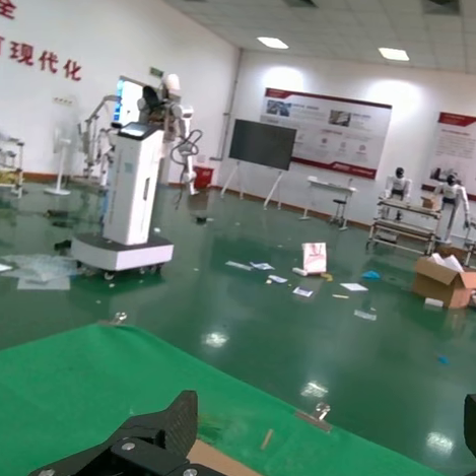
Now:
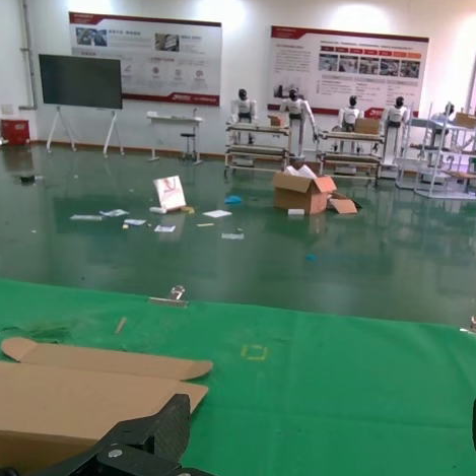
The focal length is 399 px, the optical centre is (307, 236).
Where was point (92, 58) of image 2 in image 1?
[275, 125]
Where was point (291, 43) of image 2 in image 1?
[458, 129]
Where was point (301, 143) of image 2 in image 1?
[450, 228]
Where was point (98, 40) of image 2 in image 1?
[283, 111]
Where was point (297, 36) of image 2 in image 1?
[465, 123]
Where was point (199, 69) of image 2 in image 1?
[363, 144]
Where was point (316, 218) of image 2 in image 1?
[454, 314]
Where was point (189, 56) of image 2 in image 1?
[356, 131]
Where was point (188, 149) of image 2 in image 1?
[336, 214]
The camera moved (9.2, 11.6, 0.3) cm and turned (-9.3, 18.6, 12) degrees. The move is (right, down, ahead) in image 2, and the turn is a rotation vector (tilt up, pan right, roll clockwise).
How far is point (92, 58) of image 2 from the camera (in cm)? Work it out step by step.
Same point in image 1: (275, 125)
Lens distortion: small
With the camera's turn undone = (275, 125) rotated by (9.3, -18.6, -12) degrees = (95, 62)
Shift in y = 62 - 58 = 4 px, too small to triangulate
Depth by eye: about 716.1 cm
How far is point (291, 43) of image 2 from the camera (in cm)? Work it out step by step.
Same point in image 1: (458, 129)
Lens distortion: small
With the camera's turn undone = (458, 129) rotated by (9.3, -18.6, -12) degrees = (295, 48)
Shift in y = 48 - 43 = 5 px, too small to triangulate
Depth by eye: about 738.0 cm
